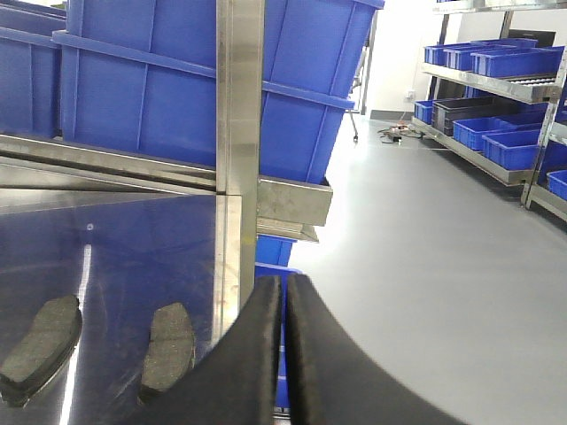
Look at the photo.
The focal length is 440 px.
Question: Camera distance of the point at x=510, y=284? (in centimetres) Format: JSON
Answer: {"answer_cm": 202.3}

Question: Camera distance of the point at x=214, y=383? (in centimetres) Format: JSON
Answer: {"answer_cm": 6.9}

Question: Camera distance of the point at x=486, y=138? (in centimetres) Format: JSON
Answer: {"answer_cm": 305.5}

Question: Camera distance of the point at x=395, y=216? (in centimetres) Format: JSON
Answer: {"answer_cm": 266.6}

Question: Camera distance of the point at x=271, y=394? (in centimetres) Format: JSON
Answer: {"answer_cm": 6.9}

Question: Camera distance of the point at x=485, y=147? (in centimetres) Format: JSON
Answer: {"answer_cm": 307.4}

